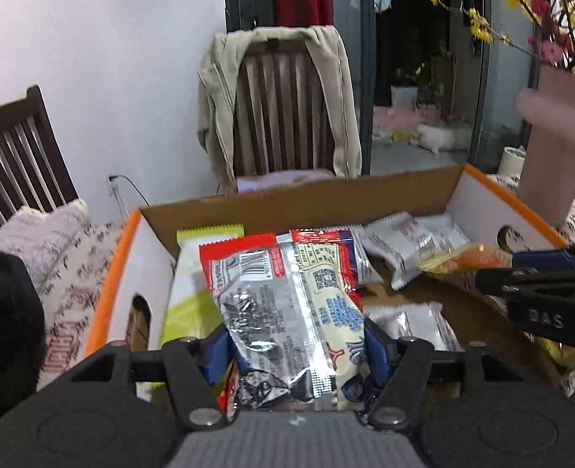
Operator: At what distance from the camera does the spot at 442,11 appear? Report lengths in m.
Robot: about 2.603 m
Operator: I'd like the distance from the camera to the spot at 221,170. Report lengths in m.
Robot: about 1.109 m
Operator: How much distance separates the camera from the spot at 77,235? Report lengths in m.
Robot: about 0.350 m
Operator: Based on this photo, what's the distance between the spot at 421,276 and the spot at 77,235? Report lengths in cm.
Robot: about 40.5 cm
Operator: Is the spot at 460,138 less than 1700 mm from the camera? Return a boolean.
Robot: false
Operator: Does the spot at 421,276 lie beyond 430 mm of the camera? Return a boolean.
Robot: false
